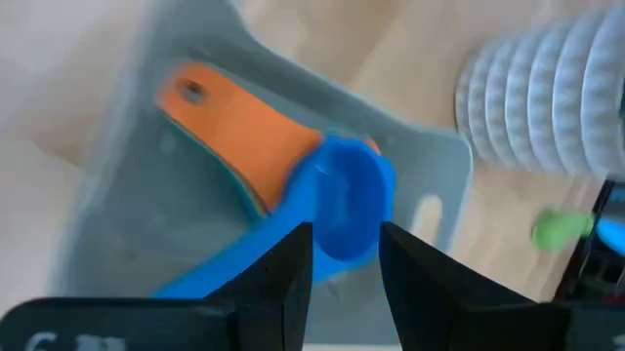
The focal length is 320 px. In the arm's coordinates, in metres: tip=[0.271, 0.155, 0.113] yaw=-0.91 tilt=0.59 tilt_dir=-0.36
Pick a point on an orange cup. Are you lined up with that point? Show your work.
Orange cup: at (234, 127)
Where the gripper would land: (293, 215)
Gap right in the image ≈ -0.021 m
Gap up in the image ≈ 0.041 m
Image right, in the arm's axes = (cos(yaw), sin(yaw)) = (cos(-0.91), sin(-0.91)) = (0.614, -0.790)
Image up, in the arm's axes = (-sin(yaw), cos(yaw)) = (0.790, 0.614)
Move = gap right × image right + gap up × image up = -0.021 × (0.614, -0.790) + 0.041 × (0.790, 0.614) = (0.019, 0.042) m
Target = tip + move = (0.271, 0.155) + (0.019, 0.042) = (0.290, 0.197) m
Distance to move = √(0.019² + 0.042²) = 0.046 m
Lined up (within 0.02 m)? 0.046 ≥ 0.02, so no
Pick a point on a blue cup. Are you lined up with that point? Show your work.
Blue cup: at (348, 199)
Where the gripper would land: (293, 215)
Gap right in the image ≈ 0.033 m
Gap up in the image ≈ 0.005 m
Image right, in the arm's axes = (cos(yaw), sin(yaw)) = (cos(-0.91), sin(-0.91)) = (0.614, -0.790)
Image up, in the arm's axes = (-sin(yaw), cos(yaw)) = (0.790, 0.614)
Move = gap right × image right + gap up × image up = 0.033 × (0.614, -0.790) + 0.005 × (0.790, 0.614) = (0.024, -0.023) m
Target = tip + move = (0.271, 0.155) + (0.024, -0.023) = (0.295, 0.132) m
Distance to move = √(0.024² + (-0.023)²) = 0.033 m
Lined up (within 0.02 m)? 0.033 ≥ 0.02, so no
